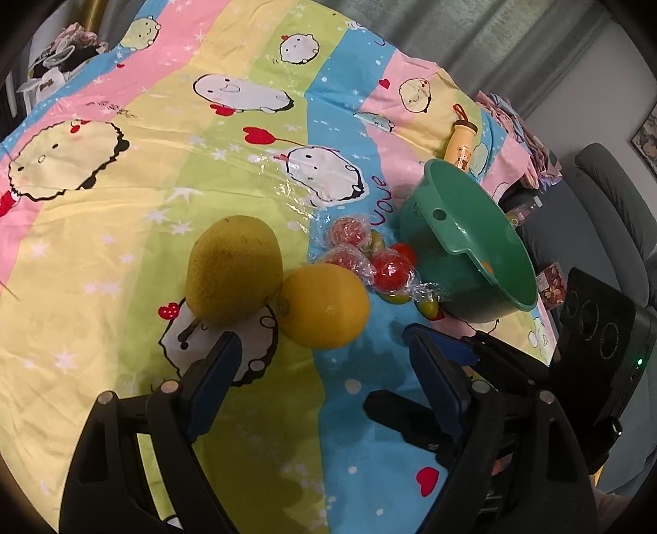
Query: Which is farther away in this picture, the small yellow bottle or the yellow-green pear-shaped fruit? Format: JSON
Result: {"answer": "small yellow bottle"}
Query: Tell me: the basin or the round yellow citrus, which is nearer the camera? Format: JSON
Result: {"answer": "round yellow citrus"}
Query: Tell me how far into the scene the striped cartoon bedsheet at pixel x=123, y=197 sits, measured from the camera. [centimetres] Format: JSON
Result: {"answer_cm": 13.9}
